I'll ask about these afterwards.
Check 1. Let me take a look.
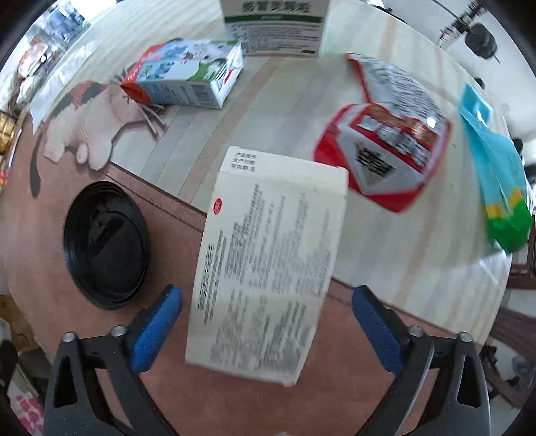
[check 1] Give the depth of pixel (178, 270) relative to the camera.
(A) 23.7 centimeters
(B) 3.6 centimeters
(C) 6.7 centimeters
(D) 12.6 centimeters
(D) 12.6 centimeters
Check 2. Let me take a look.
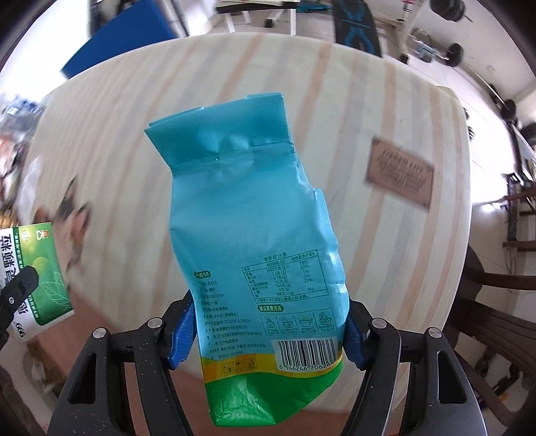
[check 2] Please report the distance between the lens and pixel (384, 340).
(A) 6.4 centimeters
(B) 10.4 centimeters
(A) 6.4 centimeters
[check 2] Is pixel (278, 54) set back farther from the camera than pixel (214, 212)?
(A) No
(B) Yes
(B) Yes
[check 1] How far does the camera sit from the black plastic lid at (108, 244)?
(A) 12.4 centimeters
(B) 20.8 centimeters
(A) 12.4 centimeters
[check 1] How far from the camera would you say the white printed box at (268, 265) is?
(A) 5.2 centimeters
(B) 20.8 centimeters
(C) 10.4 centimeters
(C) 10.4 centimeters
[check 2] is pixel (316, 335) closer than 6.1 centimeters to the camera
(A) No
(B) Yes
(A) No
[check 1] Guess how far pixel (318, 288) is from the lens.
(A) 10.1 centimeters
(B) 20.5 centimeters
(A) 10.1 centimeters
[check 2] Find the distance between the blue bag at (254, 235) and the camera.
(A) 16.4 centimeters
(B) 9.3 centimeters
(B) 9.3 centimeters
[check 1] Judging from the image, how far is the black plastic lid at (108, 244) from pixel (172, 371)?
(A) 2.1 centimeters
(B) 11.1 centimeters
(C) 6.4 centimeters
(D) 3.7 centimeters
(B) 11.1 centimeters
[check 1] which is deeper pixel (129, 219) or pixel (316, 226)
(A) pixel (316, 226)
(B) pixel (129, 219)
(B) pixel (129, 219)
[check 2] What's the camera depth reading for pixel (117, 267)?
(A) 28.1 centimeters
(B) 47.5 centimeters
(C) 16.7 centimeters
(C) 16.7 centimeters
